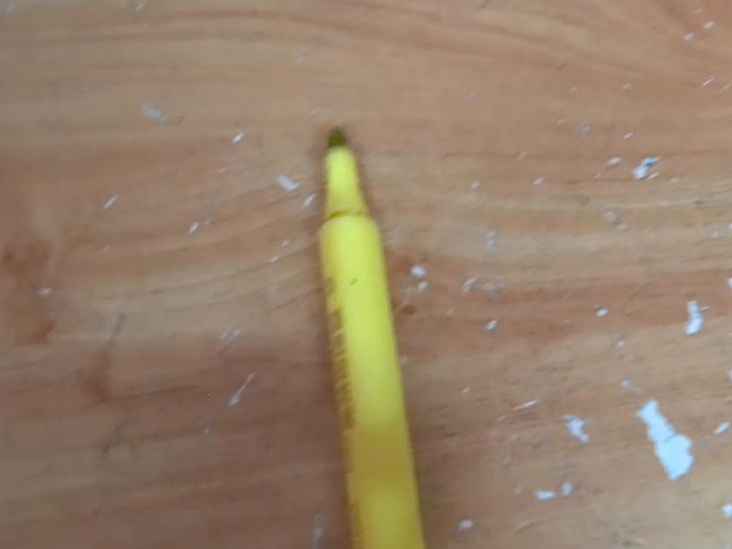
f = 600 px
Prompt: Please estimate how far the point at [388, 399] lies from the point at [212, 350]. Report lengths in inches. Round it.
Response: approx 2 inches

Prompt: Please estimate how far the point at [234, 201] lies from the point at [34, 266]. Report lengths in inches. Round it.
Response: approx 2 inches

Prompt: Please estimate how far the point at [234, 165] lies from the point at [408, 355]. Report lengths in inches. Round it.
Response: approx 3 inches

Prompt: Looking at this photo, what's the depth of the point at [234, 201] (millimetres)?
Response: Somewhere near 176 millimetres.

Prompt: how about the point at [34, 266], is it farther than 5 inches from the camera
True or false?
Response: true

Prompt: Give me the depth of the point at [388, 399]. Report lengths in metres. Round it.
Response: Somewhere near 0.14 metres.

